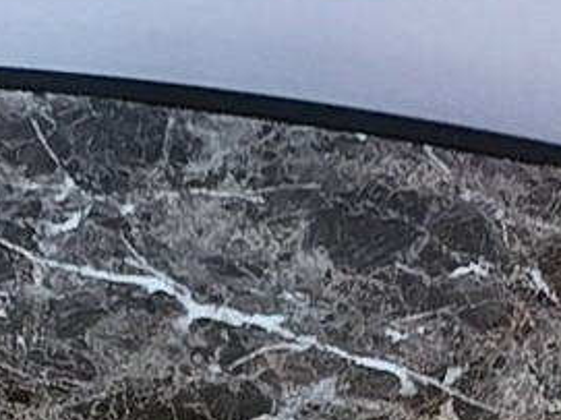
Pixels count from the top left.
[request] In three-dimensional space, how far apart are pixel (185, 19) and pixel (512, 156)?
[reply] 0.250 m
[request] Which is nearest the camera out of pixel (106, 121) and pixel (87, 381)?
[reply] Pixel (87, 381)
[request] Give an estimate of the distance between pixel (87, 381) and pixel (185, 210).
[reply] 0.124 m
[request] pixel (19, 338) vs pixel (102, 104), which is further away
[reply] Pixel (102, 104)
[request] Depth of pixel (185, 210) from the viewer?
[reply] 0.438 m
